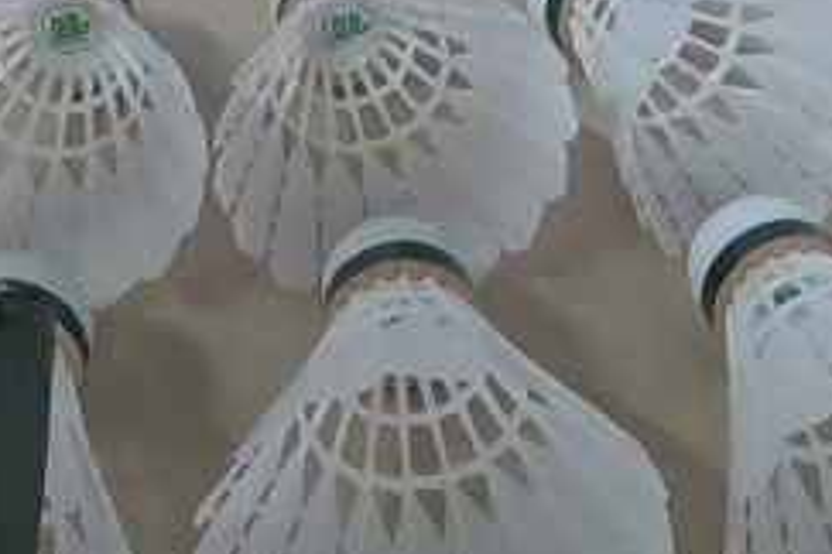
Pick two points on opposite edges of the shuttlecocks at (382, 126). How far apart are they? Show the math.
Actual span ~ 6.4 cm
Endpoints: (218, 136), (573, 116)
Span in the image = sqrt((573 - 218)**2 + (136 - 116)**2) = 356 px
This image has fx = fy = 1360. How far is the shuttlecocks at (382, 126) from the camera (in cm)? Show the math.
Depth = focal length * actual span / span in the image = 1360 * 6.4 / 356 = 24.4 cm
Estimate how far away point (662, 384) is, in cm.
22.7
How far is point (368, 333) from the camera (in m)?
0.196
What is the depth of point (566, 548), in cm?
19.0
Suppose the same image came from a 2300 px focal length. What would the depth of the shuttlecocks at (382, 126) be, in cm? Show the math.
Depth = focal length * actual span / span in the image = 2300 * 6.4 / 356 = 41.3 cm
